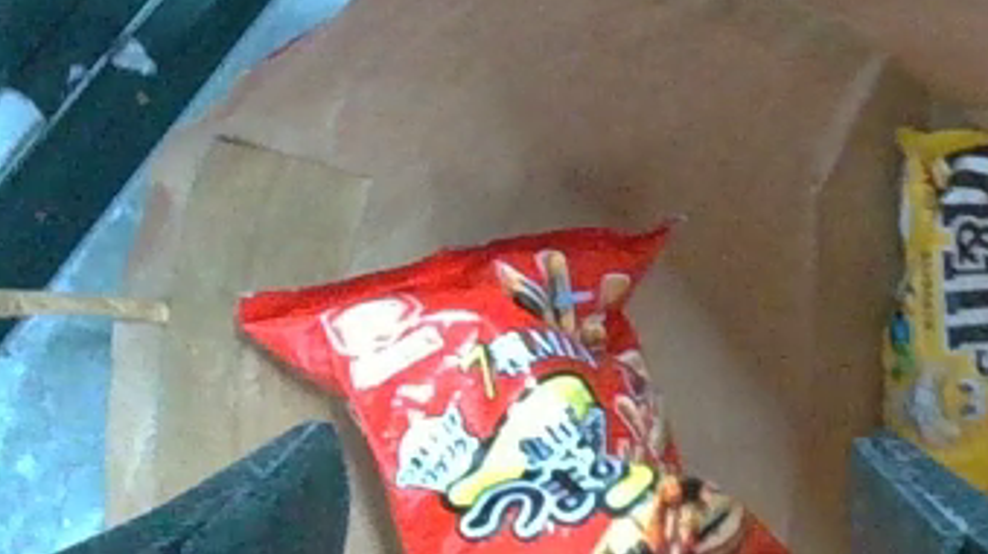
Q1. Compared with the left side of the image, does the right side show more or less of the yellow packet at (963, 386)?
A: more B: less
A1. A

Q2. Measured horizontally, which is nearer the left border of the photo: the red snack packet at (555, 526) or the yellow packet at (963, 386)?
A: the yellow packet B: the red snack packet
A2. B

